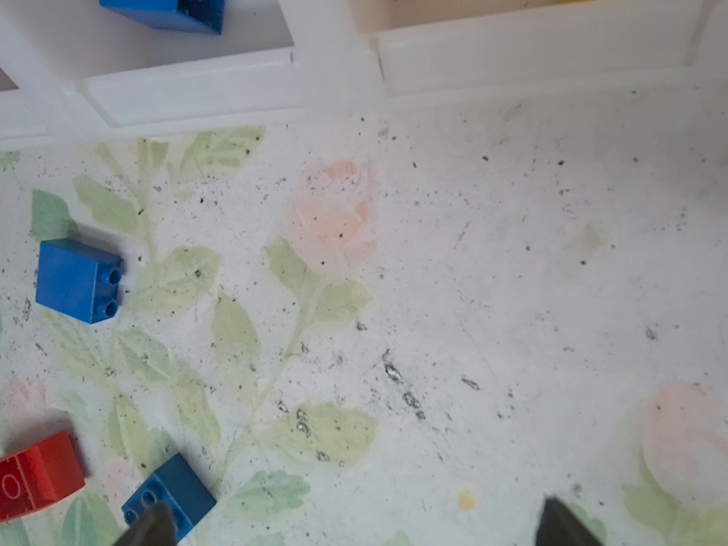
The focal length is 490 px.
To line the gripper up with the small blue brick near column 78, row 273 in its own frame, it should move 0.144 metres left and 0.039 metres down.
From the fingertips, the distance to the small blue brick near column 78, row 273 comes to 0.215 metres.
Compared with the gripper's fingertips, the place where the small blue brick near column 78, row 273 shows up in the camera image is higher.
